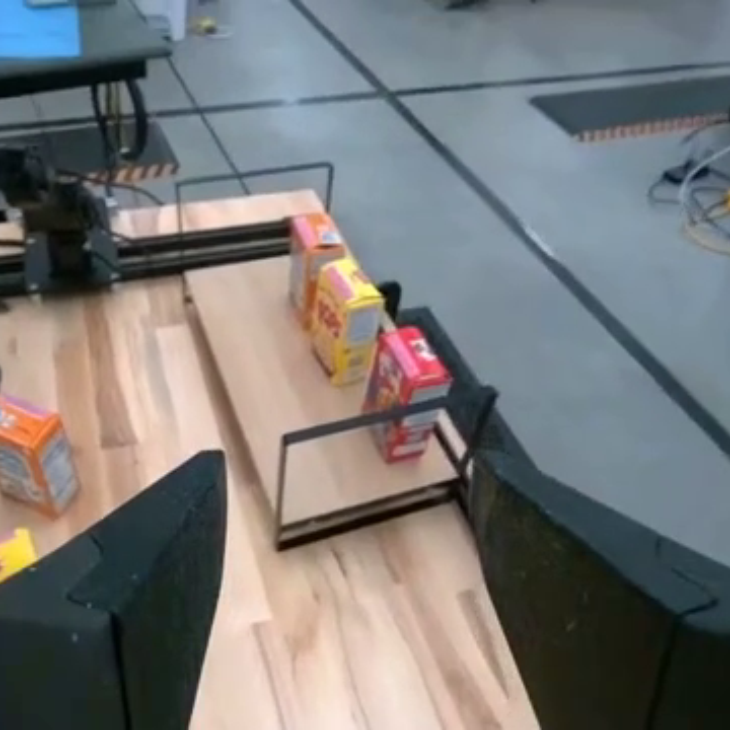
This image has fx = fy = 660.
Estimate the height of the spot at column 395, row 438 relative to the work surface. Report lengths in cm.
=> 7.9
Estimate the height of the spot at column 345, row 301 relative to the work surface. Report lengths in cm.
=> 15.3
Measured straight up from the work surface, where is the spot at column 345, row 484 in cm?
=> 4.2
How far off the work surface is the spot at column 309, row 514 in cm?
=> 4.1
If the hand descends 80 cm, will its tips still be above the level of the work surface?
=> no
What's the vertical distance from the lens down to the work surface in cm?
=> 60.5
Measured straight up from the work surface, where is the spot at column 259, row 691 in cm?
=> 0.0
